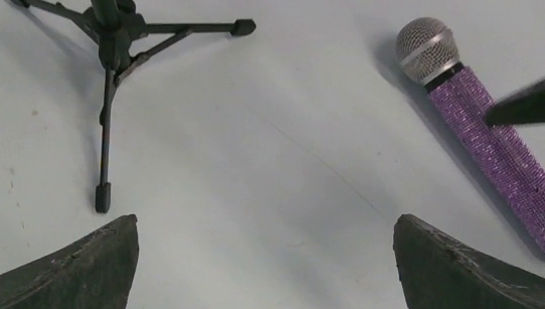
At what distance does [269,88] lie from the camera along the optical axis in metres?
0.369

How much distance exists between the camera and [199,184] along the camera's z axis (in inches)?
13.14

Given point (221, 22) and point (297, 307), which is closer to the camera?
point (297, 307)

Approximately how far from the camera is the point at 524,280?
8.7 centimetres

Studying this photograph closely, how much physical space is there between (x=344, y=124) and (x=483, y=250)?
0.157 meters

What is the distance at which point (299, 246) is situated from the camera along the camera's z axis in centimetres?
33.3

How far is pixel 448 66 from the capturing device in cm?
35.8

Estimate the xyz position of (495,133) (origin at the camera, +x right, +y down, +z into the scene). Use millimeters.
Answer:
(181, -17, 352)

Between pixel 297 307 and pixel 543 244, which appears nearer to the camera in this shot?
pixel 297 307

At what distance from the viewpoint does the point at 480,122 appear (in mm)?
353

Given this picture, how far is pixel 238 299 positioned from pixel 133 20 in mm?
208

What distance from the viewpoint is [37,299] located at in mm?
83

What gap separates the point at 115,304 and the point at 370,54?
333 millimetres

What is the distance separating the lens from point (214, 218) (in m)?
0.328

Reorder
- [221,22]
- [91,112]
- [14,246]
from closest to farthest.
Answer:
[14,246] → [91,112] → [221,22]

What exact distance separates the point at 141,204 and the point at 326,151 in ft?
0.502

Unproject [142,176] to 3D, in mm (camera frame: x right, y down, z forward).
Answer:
(-99, 17, 328)

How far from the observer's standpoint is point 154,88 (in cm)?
35.1

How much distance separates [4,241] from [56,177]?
0.055m

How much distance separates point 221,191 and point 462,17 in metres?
0.294

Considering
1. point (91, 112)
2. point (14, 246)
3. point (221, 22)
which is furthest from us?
point (221, 22)

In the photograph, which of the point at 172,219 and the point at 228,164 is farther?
the point at 228,164

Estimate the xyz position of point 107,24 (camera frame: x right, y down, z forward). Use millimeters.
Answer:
(-105, -82, 277)
